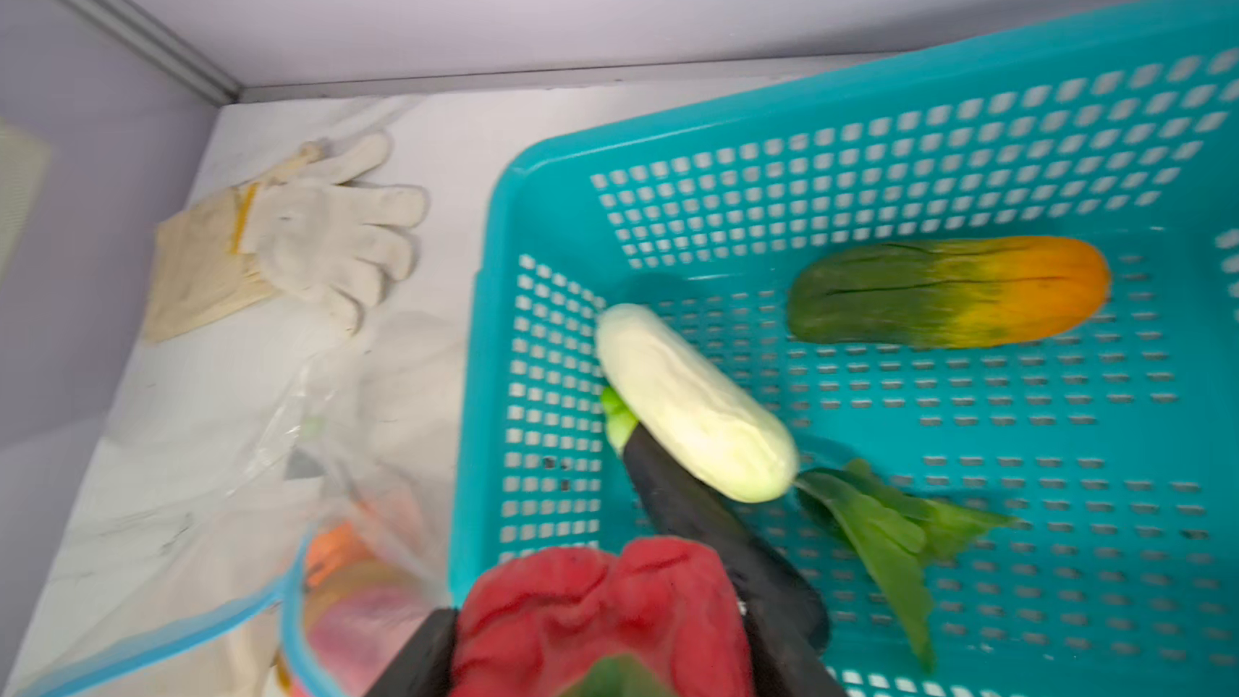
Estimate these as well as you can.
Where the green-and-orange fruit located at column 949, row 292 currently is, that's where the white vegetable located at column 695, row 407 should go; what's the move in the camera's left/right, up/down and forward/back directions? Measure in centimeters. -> Right by 11 cm, up by 5 cm and back by 2 cm.
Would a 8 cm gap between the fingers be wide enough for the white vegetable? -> Yes.
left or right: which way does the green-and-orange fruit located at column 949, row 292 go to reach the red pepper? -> Left.
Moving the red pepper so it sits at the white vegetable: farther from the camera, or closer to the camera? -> Farther.
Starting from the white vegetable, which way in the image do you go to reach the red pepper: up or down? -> Down.
